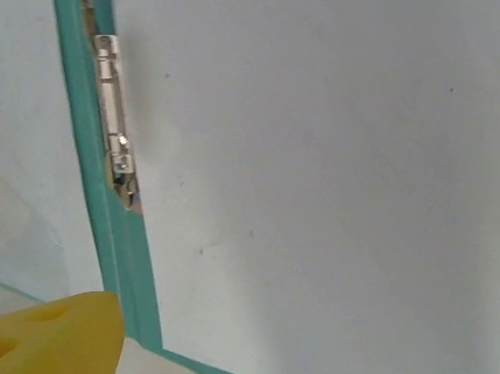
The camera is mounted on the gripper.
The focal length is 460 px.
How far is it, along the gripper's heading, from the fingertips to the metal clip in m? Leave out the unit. 0.142
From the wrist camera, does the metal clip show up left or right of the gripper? left
